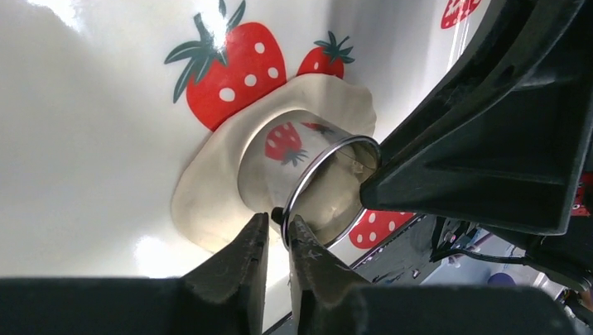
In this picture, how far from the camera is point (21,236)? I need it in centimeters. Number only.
11.5
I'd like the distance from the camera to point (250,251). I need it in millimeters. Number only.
99
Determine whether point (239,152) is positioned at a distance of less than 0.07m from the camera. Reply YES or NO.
NO.
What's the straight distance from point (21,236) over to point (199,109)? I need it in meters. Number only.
0.075
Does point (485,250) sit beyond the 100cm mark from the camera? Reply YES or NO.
NO.
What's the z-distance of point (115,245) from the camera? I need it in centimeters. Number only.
13.9
